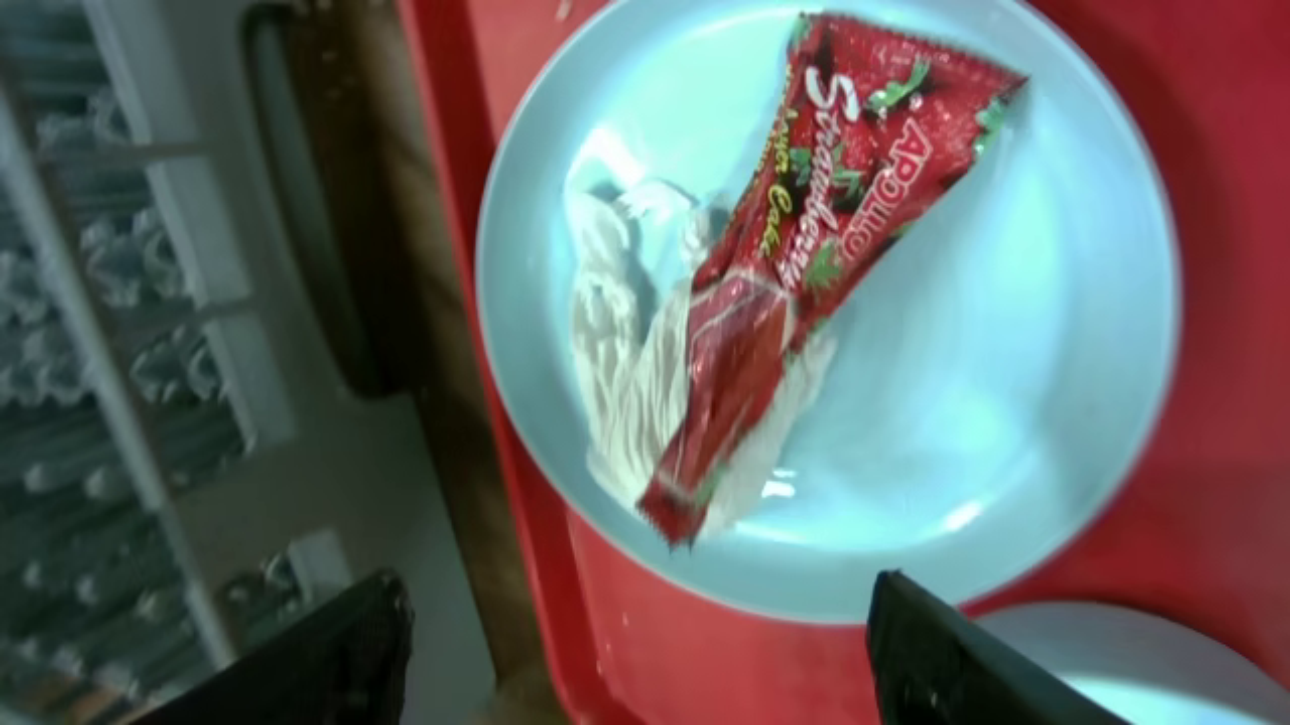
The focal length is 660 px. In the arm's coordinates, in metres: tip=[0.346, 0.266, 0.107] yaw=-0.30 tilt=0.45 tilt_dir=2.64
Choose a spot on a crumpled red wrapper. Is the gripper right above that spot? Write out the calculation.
Crumpled red wrapper: at (809, 240)
Spot straight below the gripper: (784, 394)
Offset right in the picture ≈ 0.001 m
Offset up in the picture ≈ 0.039 m
Picture right, in the arm's axes = (cos(yaw), sin(yaw)) = (cos(-0.30), sin(-0.30)) = (0.955, -0.296)
Picture up, in the arm's axes = (-sin(yaw), cos(yaw)) = (0.296, 0.955)
Move = offset right × picture right + offset up × picture up = 0.001 × (0.955, -0.296) + 0.039 × (0.296, 0.955) = (0.012, 0.037) m
Goal = tip + move = (0.346, 0.266) + (0.012, 0.037) = (0.358, 0.303) m
Length of the move = √(0.012² + 0.037²) = 0.039 m
Lined up (within 0.02 m)? 0.039 ≥ 0.02, so no
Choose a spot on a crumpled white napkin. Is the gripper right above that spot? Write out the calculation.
Crumpled white napkin: at (627, 363)
Spot straight below the gripper: (784, 394)
Offset right in the picture ≈ -0.051 m
Offset up in the picture ≈ -0.003 m
Picture right, in the arm's axes = (cos(yaw), sin(yaw)) = (cos(-0.30), sin(-0.30)) = (0.955, -0.296)
Picture up, in the arm's axes = (-sin(yaw), cos(yaw)) = (0.296, 0.955)
Move = offset right × picture right + offset up × picture up = -0.051 × (0.955, -0.296) + (-0.003) × (0.296, 0.955) = (-0.050, 0.012) m
Goal = tip + move = (0.346, 0.266) + (-0.050, 0.012) = (0.296, 0.278) m
Length of the move = √((-0.050)² + 0.012²) = 0.051 m
Lined up (within 0.02 m)? 0.051 ≥ 0.02, so no
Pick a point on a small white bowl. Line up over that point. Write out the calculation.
Small white bowl: at (1129, 665)
Spot straight below the gripper: (784, 394)
Offset right in the picture ≈ 0.084 m
Offset up in the picture ≈ -0.049 m
Picture right, in the arm's axes = (cos(yaw), sin(yaw)) = (cos(-0.30), sin(-0.30)) = (0.955, -0.296)
Picture up, in the arm's axes = (-sin(yaw), cos(yaw)) = (0.296, 0.955)
Move = offset right × picture right + offset up × picture up = 0.084 × (0.955, -0.296) + (-0.049) × (0.296, 0.955) = (0.066, -0.072) m
Goal = tip + move = (0.346, 0.266) + (0.066, -0.072) = (0.412, 0.194) m
Length of the move = √(0.066² + (-0.072)²) = 0.098 m
Lined up before moving (within 0.02 m)? 0.098 ≥ 0.02, so no
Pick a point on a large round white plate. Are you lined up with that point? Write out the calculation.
Large round white plate: at (1010, 383)
Spot straight below the gripper: (784, 394)
Offset right in the picture ≈ 0.052 m
Offset up in the picture ≈ 0.004 m
Picture right, in the arm's axes = (cos(yaw), sin(yaw)) = (cos(-0.30), sin(-0.30)) = (0.955, -0.296)
Picture up, in the arm's axes = (-sin(yaw), cos(yaw)) = (0.296, 0.955)
Move = offset right × picture right + offset up × picture up = 0.052 × (0.955, -0.296) + 0.004 × (0.296, 0.955) = (0.051, -0.012) m
Goal = tip + move = (0.346, 0.266) + (0.051, -0.012) = (0.397, 0.254) m
Length of the move = √(0.051² + (-0.012)²) = 0.052 m
Lined up (within 0.02 m)? 0.052 ≥ 0.02, so no
